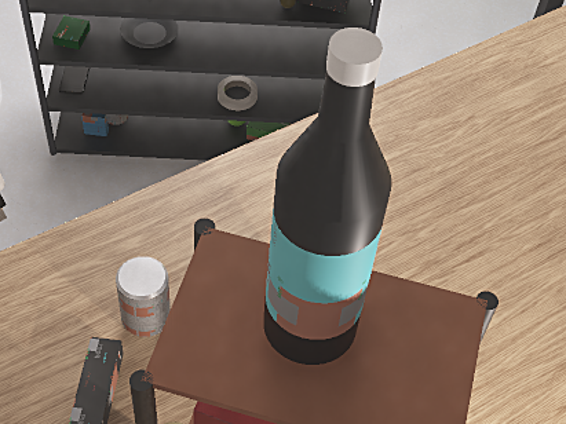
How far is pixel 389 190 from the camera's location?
0.619 m

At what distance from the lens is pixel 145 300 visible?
52.03 inches

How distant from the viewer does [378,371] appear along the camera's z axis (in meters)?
0.751

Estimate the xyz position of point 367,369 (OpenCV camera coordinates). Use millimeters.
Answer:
(66, 124, 751)

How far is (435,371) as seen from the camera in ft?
2.475

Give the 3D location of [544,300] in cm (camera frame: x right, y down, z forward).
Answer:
(40.6, 13.8, 148.8)

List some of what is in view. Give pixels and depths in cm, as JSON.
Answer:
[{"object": "can", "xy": [143, 295], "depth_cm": 131.9}]

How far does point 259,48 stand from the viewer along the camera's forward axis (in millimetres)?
2561

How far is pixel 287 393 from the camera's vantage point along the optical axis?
734 millimetres

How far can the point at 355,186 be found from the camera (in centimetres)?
59.3

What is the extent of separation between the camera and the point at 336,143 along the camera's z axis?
0.577 metres
